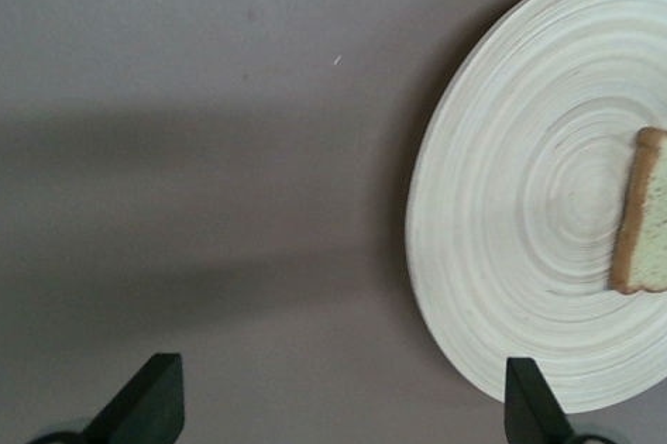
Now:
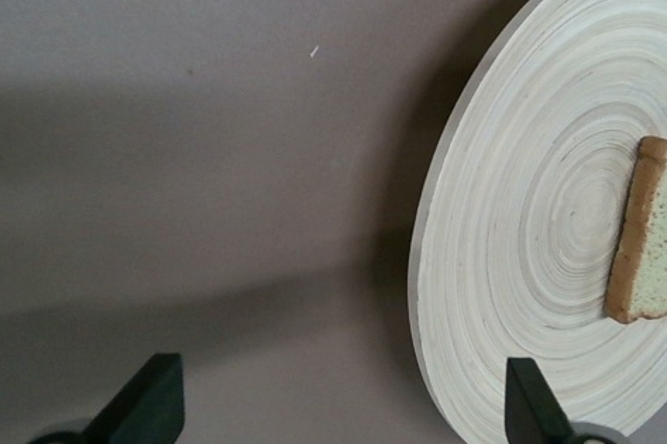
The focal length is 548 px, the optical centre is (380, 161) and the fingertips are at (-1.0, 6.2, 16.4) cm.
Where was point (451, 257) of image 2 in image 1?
[446, 220]
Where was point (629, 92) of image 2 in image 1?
[623, 87]
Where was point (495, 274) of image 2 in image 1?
[493, 240]
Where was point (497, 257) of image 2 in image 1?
[494, 226]
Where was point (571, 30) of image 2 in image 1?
[550, 36]
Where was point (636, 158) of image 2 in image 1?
[637, 146]
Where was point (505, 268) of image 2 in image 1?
[504, 236]
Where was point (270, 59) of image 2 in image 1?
[303, 67]
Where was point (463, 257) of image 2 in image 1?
[458, 222]
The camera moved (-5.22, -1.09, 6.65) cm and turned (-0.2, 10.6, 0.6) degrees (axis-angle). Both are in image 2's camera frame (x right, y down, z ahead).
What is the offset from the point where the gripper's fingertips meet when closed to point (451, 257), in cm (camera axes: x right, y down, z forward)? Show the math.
Same point in image 1: (446, 220)
Lens distortion: small
Without the rotation = (446, 220) rotated by (0.2, -10.6, -0.6) degrees = (345, 218)
Parallax in x = 345 - 451 = -106 px
Pixels from centre = 345 - 380 = -35 px
Depth = (focal length * move right - pixels from centre * move ahead) / parallax = (548 * (-5.22) - (-35) * 6.65) / (-106) = (-2860.56 - (-232.75)) / (-106) = -2627.81 / (-106) = 24.8 cm
Right of the camera = (x - centre x) * depth / focal length = (451 - 380) * 24.8 / 548 = 3.2 cm
Down from the camera = (y - centre y) * depth / focal length = (257 - 161) * 24.8 / 548 = 4.3 cm
From the fingertips = (right, down, depth) - fingertips = (3.2, 4.3, 24.8) - (-1.0, 6.2, 16.4) = (4.2, -1.9, 8.4) cm
Is that point where the fingertips would close? no
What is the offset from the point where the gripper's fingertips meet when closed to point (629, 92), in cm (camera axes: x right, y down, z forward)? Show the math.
Same point in image 1: (623, 87)
Lens distortion: small
Without the rotation = (623, 87) rotated by (0.2, -10.6, -0.6) degrees = (509, 88)
Parallax in x = 509 - 629 = -120 px
Pixels from centre = 509 - 380 = 129 px
Depth = (focal length * move right - pixels from centre * move ahead) / parallax = (548 * (-5.22) - 129 * 6.65) / (-120) = (-2860.56 - 857.85) / (-120) = -3718.41 / (-120) = 31.0 cm
Right of the camera = (x - centre x) * depth / focal length = (629 - 380) * 31.0 / 548 = 14.1 cm
Down from the camera = (y - centre y) * depth / focal length = (92 - 161) * 31.0 / 548 = -3.9 cm
From the fingertips = (right, down, depth) - fingertips = (14.1, -3.9, 31.0) - (-1.0, 6.2, 16.4) = (15.1, -10.1, 14.6) cm
Is that point where the fingertips would close? no
